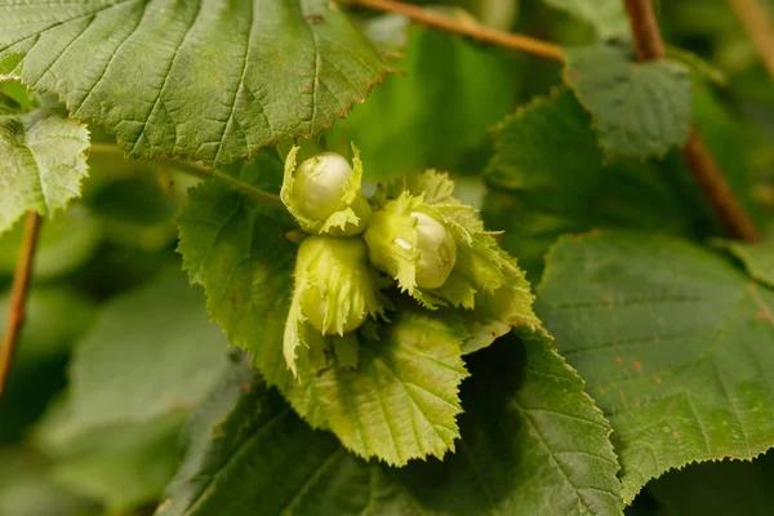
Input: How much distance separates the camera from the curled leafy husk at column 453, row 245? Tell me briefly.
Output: 26.0 cm or so.
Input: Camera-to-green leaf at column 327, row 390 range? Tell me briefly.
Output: About 28.0 cm from the camera.
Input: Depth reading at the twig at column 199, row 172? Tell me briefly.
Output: 29.0 cm from the camera.
